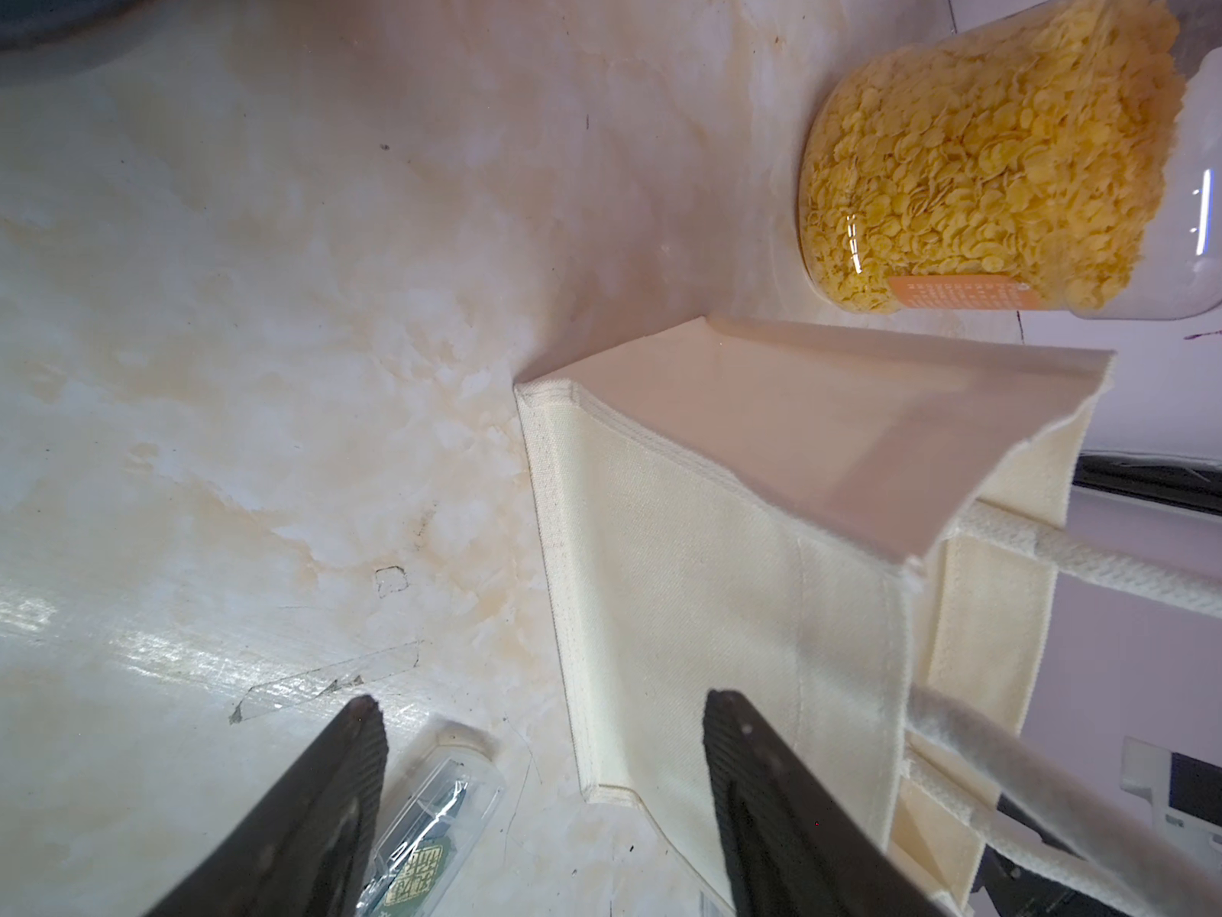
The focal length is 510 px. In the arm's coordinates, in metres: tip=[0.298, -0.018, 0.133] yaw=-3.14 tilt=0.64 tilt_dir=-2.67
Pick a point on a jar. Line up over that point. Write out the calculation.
Jar: at (1024, 173)
Spot straight below the gripper: (361, 531)
Error right in the picture ≈ 0.255 m
Error up in the picture ≈ 0.131 m
Picture right, in the arm's axes = (cos(yaw), sin(yaw)) = (cos(-3.14), sin(-3.14)) = (-1.000, -0.002)
Picture up, in the arm's axes = (-sin(yaw), cos(yaw)) = (0.002, -1.000)
Move = error right × picture right + error up × picture up = 0.255 × (-1.000, -0.002) + 0.131 × (0.002, -1.000) = (-0.255, -0.132) m
Goal = tip + move = (0.298, -0.018) + (-0.255, -0.132) = (0.043, -0.150) m
Length of the move = √((-0.255)² + (-0.132)²) = 0.287 m
Lined up before moving (within 0.02 m)? 0.287 ≥ 0.02, so no
